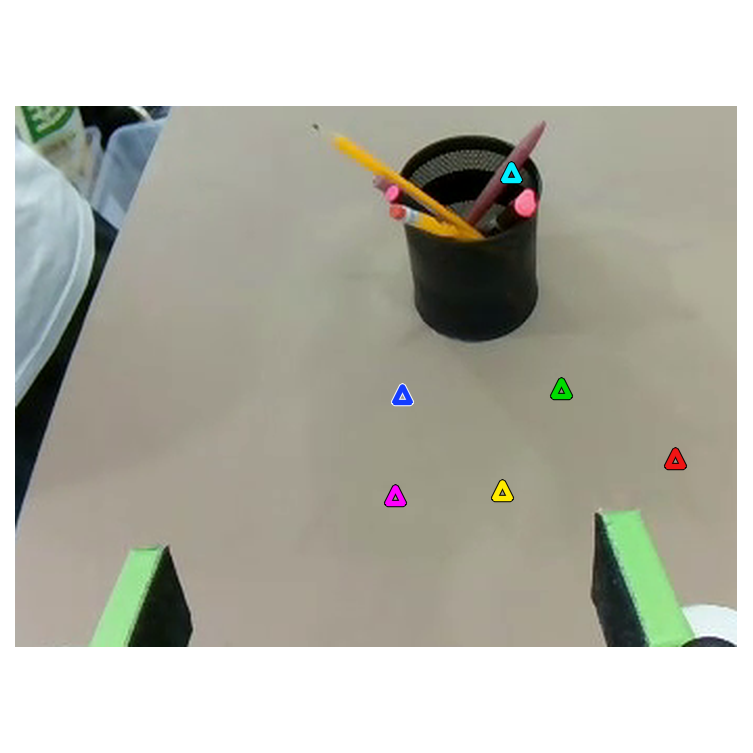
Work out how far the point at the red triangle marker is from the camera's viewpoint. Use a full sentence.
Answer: Relative to the camera, the point at the red triangle marker sits at a depth of 0.421 m.
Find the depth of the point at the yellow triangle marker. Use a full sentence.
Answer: From the lens, the point at the yellow triangle marker is about 0.431 m away.
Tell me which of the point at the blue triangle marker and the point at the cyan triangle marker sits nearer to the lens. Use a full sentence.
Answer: Measured from the camera, the closer of the point at the blue triangle marker and the point at the cyan triangle marker is the point at the cyan triangle marker.
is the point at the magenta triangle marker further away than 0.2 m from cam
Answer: yes
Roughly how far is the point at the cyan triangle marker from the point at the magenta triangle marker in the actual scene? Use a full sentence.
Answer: Measured point to point, the point at the cyan triangle marker and the point at the magenta triangle marker are 0.195 m apart.
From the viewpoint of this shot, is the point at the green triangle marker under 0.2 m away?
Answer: no
